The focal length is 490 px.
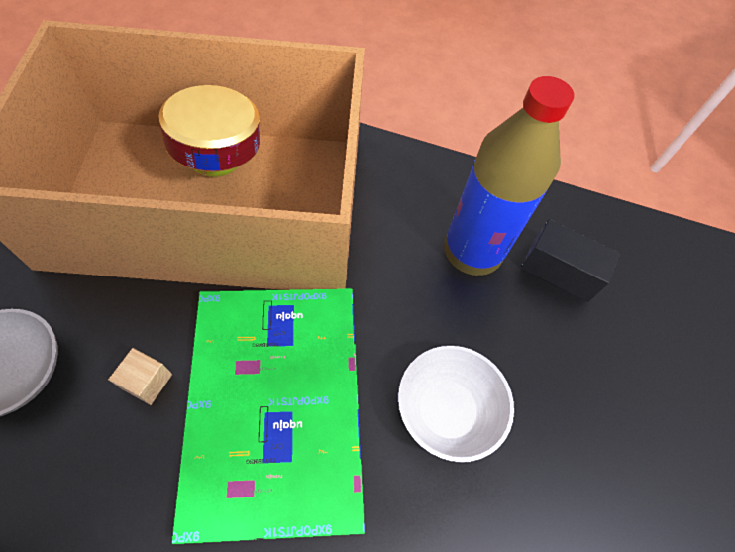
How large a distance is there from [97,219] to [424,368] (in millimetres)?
292

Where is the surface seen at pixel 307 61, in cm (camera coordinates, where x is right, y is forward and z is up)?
(-5.8, 47.3, 20.4)

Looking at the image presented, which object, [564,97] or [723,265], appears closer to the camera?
[564,97]

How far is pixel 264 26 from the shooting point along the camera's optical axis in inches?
68.10

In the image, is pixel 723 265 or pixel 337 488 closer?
pixel 337 488

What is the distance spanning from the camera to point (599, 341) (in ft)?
1.540

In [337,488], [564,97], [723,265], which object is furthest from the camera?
[723,265]

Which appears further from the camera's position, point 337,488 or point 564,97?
point 337,488

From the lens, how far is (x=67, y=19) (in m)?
1.681

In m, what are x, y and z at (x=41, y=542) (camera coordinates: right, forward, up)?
(-0.244, 0.359, -0.199)

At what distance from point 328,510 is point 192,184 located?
1.149 ft

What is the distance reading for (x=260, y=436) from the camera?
393 mm

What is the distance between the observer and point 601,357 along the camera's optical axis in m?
0.462

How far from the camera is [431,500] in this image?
1.286 ft

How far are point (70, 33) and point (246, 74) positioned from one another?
0.162 meters

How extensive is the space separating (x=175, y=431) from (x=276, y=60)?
350 mm

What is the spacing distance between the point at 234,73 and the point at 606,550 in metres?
0.533

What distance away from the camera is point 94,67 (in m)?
0.490

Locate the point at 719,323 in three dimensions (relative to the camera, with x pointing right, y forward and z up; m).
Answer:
(0.343, 0.487, -0.047)

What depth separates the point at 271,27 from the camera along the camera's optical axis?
1730 mm

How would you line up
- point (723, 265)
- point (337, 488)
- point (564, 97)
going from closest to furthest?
point (564, 97) < point (337, 488) < point (723, 265)

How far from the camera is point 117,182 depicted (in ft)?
1.690

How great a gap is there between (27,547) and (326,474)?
0.227 m
